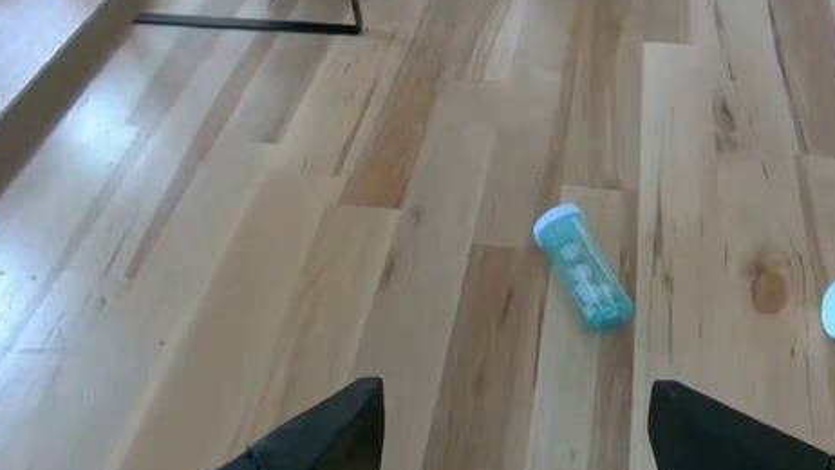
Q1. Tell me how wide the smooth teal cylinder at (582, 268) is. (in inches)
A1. 0.9 in wide.

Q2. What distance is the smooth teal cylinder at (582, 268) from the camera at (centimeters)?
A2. Depth: 29.1 cm.

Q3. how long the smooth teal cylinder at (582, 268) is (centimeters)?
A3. It's 6.8 cm long.

